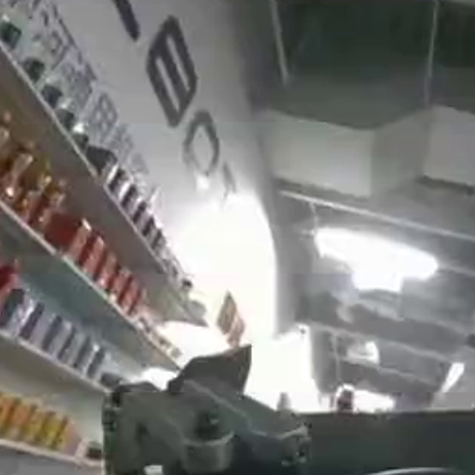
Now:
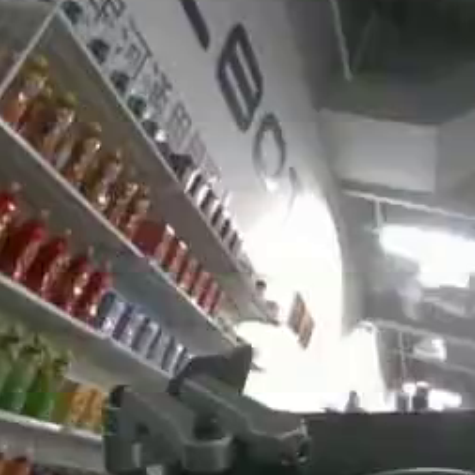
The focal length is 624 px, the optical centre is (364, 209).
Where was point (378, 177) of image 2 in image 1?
[315, 179]
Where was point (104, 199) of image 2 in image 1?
[12, 192]
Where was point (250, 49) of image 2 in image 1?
[183, 44]
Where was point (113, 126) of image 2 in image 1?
[25, 115]
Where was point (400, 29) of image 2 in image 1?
[340, 31]
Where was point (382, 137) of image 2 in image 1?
[317, 139]
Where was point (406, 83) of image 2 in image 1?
[343, 86]
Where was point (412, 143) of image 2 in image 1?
[347, 146]
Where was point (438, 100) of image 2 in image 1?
[374, 104]
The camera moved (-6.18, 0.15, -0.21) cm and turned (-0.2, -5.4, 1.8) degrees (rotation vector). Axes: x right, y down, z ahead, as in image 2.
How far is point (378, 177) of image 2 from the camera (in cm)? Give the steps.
In image 1: (315, 179)
Lens distortion: small
With the camera's turn undone = (315, 179) rotated by (0.2, 5.4, -1.8) degrees = (373, 178)
Parallax in x = 373 − 378 = -5 px, too small to triangulate
Estimated depth ≈ 562.8 cm
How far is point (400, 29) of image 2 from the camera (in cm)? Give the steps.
In image 1: (340, 31)
Lens distortion: small
With the camera's turn undone = (340, 31) rotated by (0.2, 5.4, -1.8) degrees = (393, 28)
Parallax in x = 393 − 400 = -7 px, too small to triangulate
Estimated depth ≈ 517.8 cm
